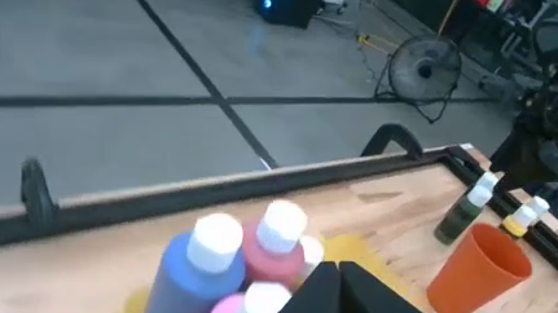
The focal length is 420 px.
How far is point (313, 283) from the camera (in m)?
0.089
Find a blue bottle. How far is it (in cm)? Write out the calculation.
Location: (198, 277)
Edge pixels: (159, 267), (212, 306)
Span in the image = sqrt((212 - 159)^2 + (306 - 267)^2) = 66 px
Real span ≈ 3.8 cm
Depth = focal length * real span / span in the image = 420 * 3.8 / 66 = 24.2 cm
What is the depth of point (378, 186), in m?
0.672
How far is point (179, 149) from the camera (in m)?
1.969
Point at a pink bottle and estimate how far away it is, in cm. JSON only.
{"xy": [245, 312], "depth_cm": 20.8}
